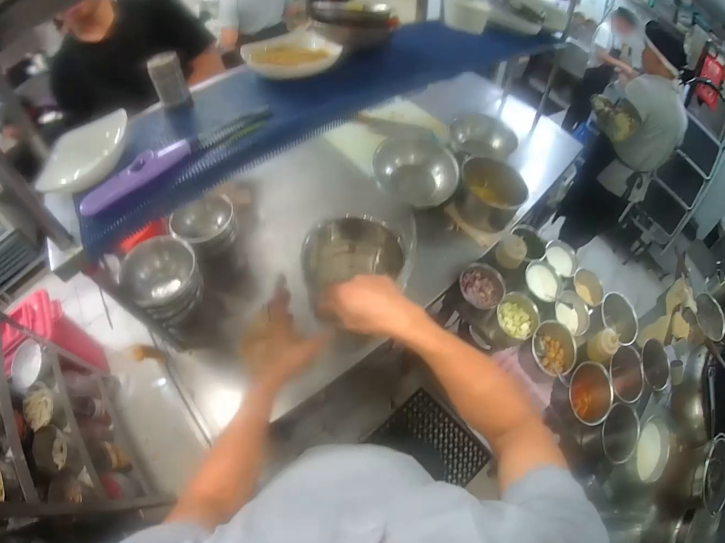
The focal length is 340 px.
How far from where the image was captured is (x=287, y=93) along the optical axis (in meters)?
0.44

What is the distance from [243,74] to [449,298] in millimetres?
675

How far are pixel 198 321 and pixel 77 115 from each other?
638 millimetres

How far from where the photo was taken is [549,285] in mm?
792

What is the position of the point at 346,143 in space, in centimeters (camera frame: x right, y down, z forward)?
(-3.5, -34.2, 85.1)

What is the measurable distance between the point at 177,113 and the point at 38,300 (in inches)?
45.46

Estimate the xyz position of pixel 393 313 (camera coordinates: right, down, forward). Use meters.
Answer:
(0.037, 0.049, 0.394)

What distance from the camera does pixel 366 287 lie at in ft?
1.36

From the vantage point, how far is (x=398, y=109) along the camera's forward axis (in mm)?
1060

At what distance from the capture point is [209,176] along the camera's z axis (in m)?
0.38

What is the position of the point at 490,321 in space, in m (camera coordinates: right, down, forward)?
(0.326, 0.124, 0.793)

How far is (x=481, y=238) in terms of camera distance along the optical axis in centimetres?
84.4

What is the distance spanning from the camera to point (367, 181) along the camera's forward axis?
0.87 m

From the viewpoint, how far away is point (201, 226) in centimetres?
71.9

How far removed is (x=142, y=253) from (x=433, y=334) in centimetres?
56.1

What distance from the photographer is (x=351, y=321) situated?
414 millimetres

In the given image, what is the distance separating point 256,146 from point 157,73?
0.688ft
